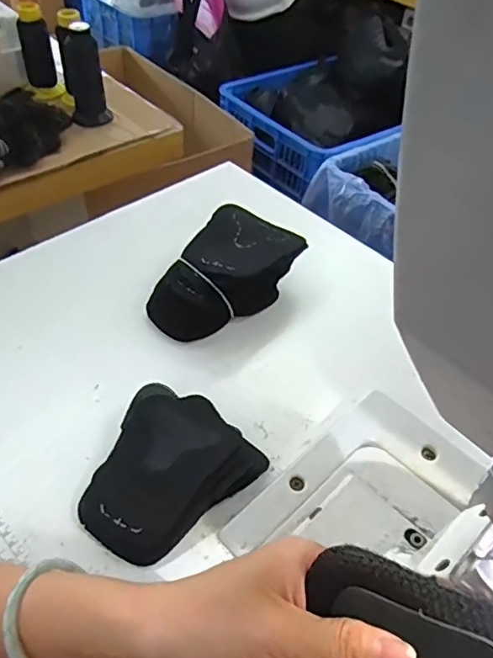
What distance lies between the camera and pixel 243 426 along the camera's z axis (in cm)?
47.6

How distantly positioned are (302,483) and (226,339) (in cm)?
17.8

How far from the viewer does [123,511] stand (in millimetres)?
396

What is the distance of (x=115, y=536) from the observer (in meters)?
0.386

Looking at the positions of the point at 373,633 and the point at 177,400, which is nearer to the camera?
the point at 373,633

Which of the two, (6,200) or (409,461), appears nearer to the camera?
(409,461)

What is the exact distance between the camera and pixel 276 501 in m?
0.423

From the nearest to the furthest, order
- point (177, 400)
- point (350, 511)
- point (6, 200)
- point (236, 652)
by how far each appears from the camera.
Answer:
point (236, 652)
point (350, 511)
point (177, 400)
point (6, 200)

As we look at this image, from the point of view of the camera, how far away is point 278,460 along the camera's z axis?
46.1 cm

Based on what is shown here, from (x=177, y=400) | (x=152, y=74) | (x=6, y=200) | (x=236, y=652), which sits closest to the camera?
(x=236, y=652)

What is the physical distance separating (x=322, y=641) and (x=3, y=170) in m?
0.668

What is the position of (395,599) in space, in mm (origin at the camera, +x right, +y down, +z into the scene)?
(64, 117, 222)

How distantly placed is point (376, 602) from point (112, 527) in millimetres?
232

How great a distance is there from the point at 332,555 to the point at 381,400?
0.879ft

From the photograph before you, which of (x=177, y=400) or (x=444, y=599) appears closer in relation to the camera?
(x=444, y=599)

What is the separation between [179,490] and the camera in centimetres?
40.6

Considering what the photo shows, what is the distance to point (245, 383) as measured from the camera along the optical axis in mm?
516

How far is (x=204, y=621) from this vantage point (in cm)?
21.6

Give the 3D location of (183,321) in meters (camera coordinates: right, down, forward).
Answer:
(-0.063, -0.007, 0.525)

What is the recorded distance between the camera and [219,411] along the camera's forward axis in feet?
1.587

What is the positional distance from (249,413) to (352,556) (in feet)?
0.875

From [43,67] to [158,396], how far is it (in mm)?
620

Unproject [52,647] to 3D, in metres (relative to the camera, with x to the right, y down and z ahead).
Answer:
(-0.098, 0.161, 0.250)
